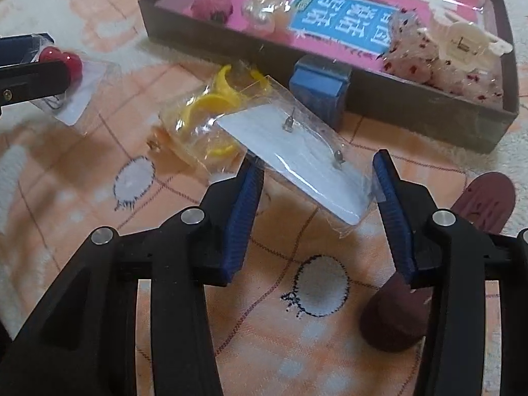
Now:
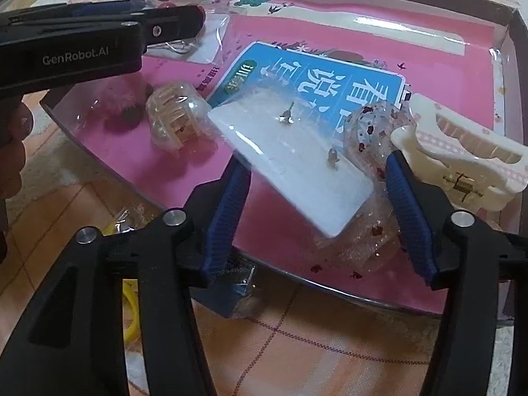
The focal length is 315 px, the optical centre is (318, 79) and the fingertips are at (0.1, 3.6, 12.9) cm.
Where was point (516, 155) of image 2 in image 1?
[493, 40]
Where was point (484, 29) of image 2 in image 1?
out of view
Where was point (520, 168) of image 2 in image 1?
[497, 44]
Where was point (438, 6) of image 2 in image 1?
out of view
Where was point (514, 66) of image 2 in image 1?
[493, 17]
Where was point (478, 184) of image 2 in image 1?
[473, 46]
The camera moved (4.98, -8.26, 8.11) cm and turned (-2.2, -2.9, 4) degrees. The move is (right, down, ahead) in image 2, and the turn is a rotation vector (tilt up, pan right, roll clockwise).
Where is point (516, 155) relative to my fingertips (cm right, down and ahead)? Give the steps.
Same point in image 1: (493, 40)
Lens distortion: too large to triangulate
Depth ≈ 12.1 cm
Right of the camera ≈ 9.1 cm
Down from the camera ≈ 3.5 cm
Offset = (right, down, depth) − fingertips = (9.1, 3.5, 12.1) − (0.1, 3.6, 12.9) = (9.0, -0.1, -0.8) cm
Between the fingers? no
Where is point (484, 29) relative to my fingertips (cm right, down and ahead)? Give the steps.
Same point in image 1: out of view, so can't triangulate
Depth ≈ 23.3 cm
Right of the camera ≈ 13.8 cm
Down from the camera ≈ -4.2 cm
Offset = (right, down, depth) − fingertips = (13.8, -4.2, 23.3) − (0.1, 3.6, 12.9) = (13.7, -7.8, 10.4) cm
Between the fingers? no
